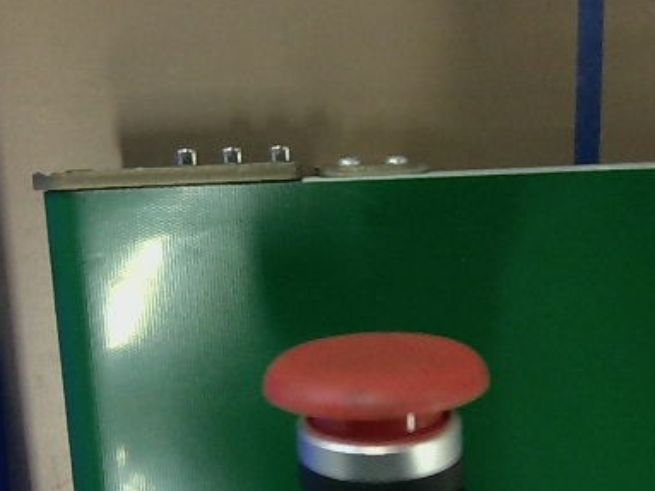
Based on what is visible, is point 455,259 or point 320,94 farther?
point 320,94

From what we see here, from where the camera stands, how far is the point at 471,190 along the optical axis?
0.242 meters

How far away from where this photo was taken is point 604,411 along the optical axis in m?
0.253

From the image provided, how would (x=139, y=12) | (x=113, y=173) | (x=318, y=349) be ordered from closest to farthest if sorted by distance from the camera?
(x=318, y=349) < (x=113, y=173) < (x=139, y=12)

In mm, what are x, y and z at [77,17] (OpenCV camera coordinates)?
(-92, -84, 297)

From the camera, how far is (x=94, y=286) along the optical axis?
240 millimetres

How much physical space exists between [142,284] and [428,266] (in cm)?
8.8

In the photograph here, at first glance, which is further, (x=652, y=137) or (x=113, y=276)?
(x=652, y=137)

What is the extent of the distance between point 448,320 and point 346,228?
0.043m

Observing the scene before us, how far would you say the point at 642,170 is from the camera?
243 mm

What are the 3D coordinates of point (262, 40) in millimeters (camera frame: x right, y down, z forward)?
(-24, -77, 300)

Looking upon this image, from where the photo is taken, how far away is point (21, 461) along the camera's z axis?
317 mm

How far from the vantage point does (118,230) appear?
0.238 m

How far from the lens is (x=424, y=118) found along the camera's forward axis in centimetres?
30.6

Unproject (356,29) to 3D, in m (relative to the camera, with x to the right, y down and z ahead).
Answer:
(0.011, -0.081, 0.301)

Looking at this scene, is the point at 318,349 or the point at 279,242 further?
the point at 279,242

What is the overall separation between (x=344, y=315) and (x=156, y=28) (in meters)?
0.135

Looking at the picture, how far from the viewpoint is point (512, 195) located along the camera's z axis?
0.243 meters

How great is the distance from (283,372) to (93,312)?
0.109 metres

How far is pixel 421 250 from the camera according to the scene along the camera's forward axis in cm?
24.4

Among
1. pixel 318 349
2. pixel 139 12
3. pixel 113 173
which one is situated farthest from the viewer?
pixel 139 12

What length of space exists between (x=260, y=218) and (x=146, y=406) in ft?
0.227

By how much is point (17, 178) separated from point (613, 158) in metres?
0.229
